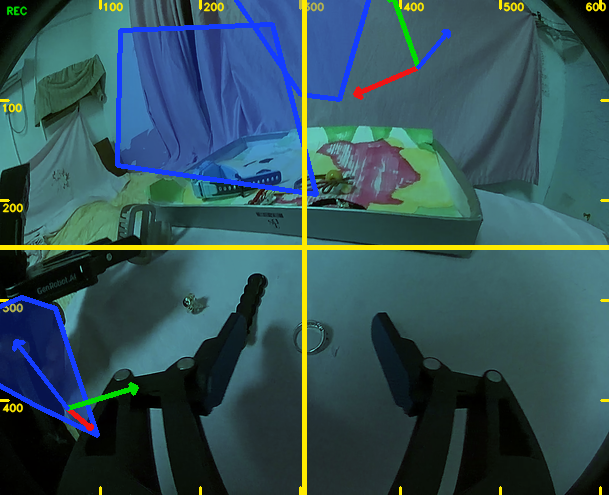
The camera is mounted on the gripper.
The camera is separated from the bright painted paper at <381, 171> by 276mm.
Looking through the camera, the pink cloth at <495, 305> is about 123mm away.
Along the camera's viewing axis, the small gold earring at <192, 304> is 152mm out.
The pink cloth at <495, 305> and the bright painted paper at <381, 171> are 213mm apart.
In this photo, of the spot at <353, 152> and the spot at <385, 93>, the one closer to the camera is the spot at <353, 152>.
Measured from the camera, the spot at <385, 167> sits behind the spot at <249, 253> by 92mm.
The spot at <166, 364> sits 124mm from the camera.
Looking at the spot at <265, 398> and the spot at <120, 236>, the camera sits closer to the spot at <265, 398>.
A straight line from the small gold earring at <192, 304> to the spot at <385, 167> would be 274mm long.
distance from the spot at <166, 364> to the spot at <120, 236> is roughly 147mm
